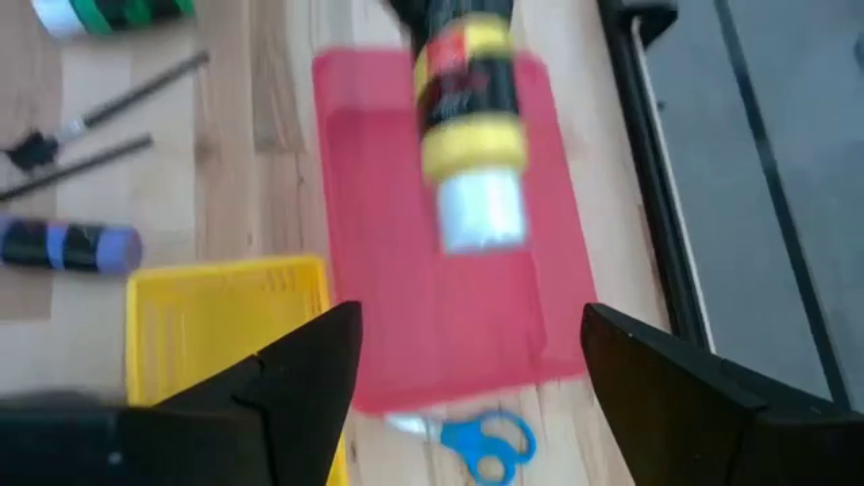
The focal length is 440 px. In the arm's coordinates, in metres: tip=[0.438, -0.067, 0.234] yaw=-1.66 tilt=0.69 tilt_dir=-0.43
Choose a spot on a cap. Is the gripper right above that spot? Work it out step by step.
Cap: at (481, 203)
Spot straight below the gripper: (363, 355)
Gap right in the image ≈ 0.006 m
Gap up in the image ≈ 0.035 m
Image right, in the arm's axes = (cos(yaw), sin(yaw)) = (cos(-1.66), sin(-1.66)) = (-0.089, -0.996)
Image up, in the arm's axes = (-sin(yaw), cos(yaw)) = (0.996, -0.089)
Move = gap right × image right + gap up × image up = 0.006 × (-0.089, -0.996) + 0.035 × (0.996, -0.089) = (0.034, -0.009) m
Target = tip + move = (0.438, -0.067) + (0.034, -0.009) = (0.472, -0.076) m
Length of the move = √(0.034² + (-0.009)²) = 0.035 m
Lined up (within 0.02 m)? 0.035 ≥ 0.02, so no
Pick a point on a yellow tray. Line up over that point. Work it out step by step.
Yellow tray: at (208, 312)
Spot straight below the gripper: (363, 355)
Gap right in the image ≈ -0.112 m
Gap up in the image ≈ 0.028 m
Image right, in the arm's axes = (cos(yaw), sin(yaw)) = (cos(-1.66), sin(-1.66)) = (-0.089, -0.996)
Image up, in the arm's axes = (-sin(yaw), cos(yaw)) = (0.996, -0.089)
Move = gap right × image right + gap up × image up = -0.112 × (-0.089, -0.996) + 0.028 × (0.996, -0.089) = (0.038, 0.109) m
Target = tip + move = (0.438, -0.067) + (0.038, 0.109) = (0.476, 0.042) m
Length of the move = √(0.038² + 0.109²) = 0.115 m
Lined up before moving (within 0.02 m)? 0.115 ≥ 0.02, so no
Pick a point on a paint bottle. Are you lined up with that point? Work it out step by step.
Paint bottle: at (473, 130)
Spot straight below the gripper: (363, 355)
Gap right in the image ≈ 0.001 m
Gap up in the image ≈ 0.054 m
Image right, in the arm's axes = (cos(yaw), sin(yaw)) = (cos(-1.66), sin(-1.66)) = (-0.089, -0.996)
Image up, in the arm's axes = (-sin(yaw), cos(yaw)) = (0.996, -0.089)
Move = gap right × image right + gap up × image up = 0.001 × (-0.089, -0.996) + 0.054 × (0.996, -0.089) = (0.054, -0.006) m
Target = tip + move = (0.438, -0.067) + (0.054, -0.006) = (0.492, -0.073) m
Length of the move = √(0.054² + (-0.006)²) = 0.054 m
Lined up (within 0.02 m)? 0.054 ≥ 0.02, so no
